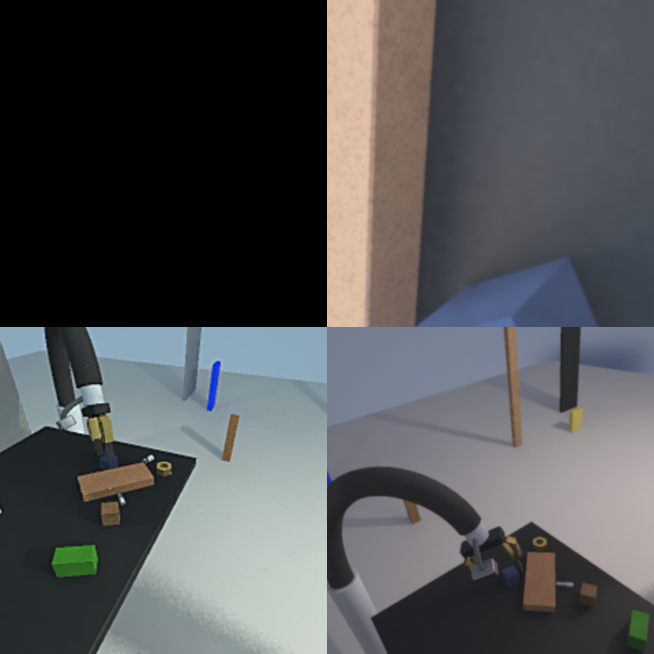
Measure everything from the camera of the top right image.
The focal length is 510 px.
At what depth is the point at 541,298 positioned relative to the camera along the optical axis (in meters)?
0.12

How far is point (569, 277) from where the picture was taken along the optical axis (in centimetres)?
13.1

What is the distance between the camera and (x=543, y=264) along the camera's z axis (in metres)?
0.14

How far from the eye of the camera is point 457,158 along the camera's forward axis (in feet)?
0.48

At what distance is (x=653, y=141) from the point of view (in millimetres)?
118

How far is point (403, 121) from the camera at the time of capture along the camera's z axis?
0.14m

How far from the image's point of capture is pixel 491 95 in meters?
0.14

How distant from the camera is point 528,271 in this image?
137 millimetres
